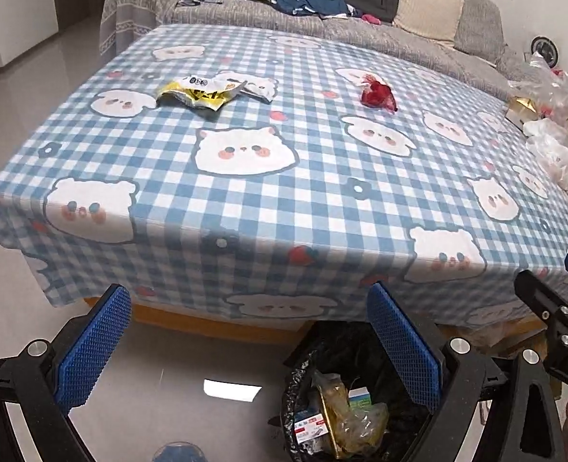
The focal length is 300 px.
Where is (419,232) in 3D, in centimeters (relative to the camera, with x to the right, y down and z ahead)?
(13.1, 0.4, 26.5)

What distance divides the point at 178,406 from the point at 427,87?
0.85 metres

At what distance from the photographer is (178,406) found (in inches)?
19.99

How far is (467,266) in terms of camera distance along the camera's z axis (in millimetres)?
256

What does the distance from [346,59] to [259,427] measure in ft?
2.57

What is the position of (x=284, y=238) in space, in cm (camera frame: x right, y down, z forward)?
(0.0, 0.6, 23.4)

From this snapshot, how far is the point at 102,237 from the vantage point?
0.761 ft

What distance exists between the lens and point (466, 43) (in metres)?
1.28

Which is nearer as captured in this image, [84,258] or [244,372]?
[84,258]

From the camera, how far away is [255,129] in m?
0.32

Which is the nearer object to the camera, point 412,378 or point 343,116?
point 412,378

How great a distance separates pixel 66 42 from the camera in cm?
171.8

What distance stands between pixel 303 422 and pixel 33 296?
2.315 feet

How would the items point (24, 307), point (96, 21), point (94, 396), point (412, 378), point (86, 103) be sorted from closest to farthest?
1. point (412, 378)
2. point (86, 103)
3. point (94, 396)
4. point (24, 307)
5. point (96, 21)

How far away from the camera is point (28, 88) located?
47.01 inches

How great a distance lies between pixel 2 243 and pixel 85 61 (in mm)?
1977

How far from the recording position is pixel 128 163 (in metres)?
0.25

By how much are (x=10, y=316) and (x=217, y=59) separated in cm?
80.0

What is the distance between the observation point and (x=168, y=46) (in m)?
0.46

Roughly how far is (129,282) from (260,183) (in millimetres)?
189

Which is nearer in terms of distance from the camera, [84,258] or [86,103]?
[84,258]

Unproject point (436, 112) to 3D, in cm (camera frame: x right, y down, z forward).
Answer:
(28.3, -20.4, 45.4)

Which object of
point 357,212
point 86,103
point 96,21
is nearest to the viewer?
point 357,212
